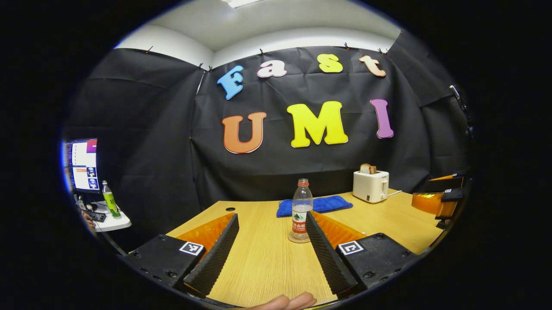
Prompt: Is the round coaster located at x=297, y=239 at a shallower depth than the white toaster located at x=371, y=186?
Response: Yes.

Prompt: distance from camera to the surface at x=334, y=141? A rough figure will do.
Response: Seen from the camera, the surface at x=334, y=141 lies at a depth of 71 cm.

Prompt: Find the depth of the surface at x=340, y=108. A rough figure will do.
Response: The z-distance from the camera to the surface at x=340, y=108 is 71 cm.

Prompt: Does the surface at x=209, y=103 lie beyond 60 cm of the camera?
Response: Yes.

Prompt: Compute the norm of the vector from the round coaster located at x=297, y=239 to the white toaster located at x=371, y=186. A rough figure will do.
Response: The real-world distance between the round coaster located at x=297, y=239 and the white toaster located at x=371, y=186 is approximately 42 cm.

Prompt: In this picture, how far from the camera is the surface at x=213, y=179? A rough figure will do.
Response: Looking through the camera, the surface at x=213, y=179 is about 82 cm away.

